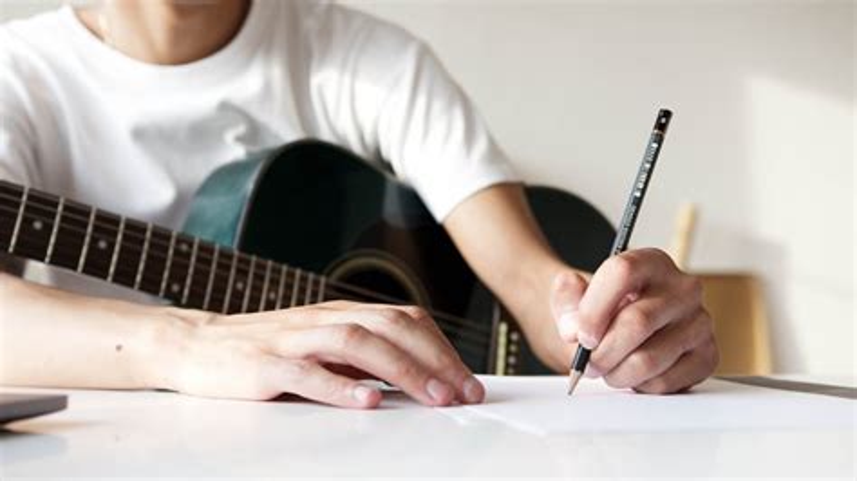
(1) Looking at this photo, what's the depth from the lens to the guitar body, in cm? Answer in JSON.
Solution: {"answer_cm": 148}
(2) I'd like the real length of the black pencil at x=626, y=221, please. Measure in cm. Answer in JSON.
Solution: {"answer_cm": 17}
